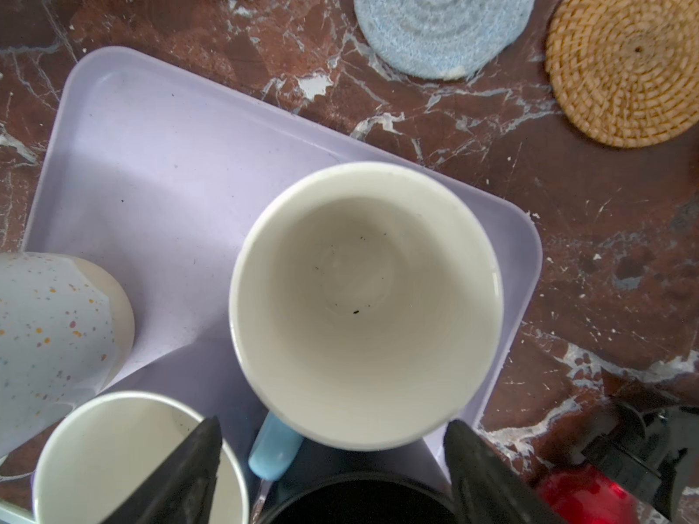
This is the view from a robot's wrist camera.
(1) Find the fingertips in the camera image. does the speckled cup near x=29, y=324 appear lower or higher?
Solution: higher
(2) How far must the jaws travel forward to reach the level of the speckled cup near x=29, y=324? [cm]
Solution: 4.1 cm
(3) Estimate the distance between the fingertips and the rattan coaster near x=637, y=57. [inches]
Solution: 10.3 in
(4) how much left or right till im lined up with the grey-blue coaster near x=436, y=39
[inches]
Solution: right by 2.7 in
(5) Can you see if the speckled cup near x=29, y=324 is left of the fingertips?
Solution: yes
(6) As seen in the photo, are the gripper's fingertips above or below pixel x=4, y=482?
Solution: above
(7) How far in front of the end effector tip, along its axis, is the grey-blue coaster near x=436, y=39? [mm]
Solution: 155 mm
